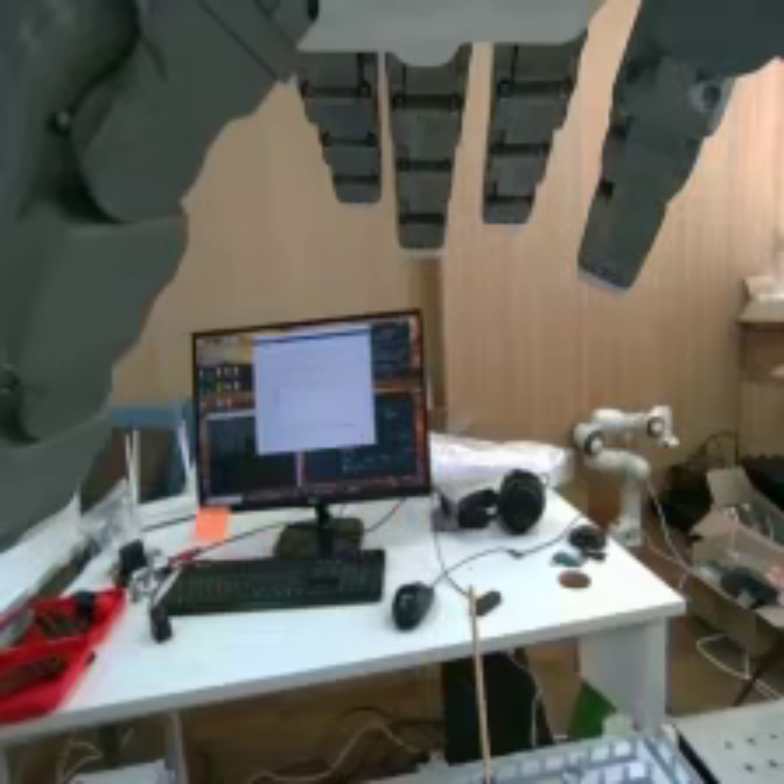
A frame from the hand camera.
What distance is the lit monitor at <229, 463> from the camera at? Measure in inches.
About 43.1 inches.

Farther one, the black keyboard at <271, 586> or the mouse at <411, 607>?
The black keyboard.

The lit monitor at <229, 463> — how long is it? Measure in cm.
About 52.1 centimeters.

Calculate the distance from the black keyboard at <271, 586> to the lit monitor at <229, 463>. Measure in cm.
About 26.4 centimeters.

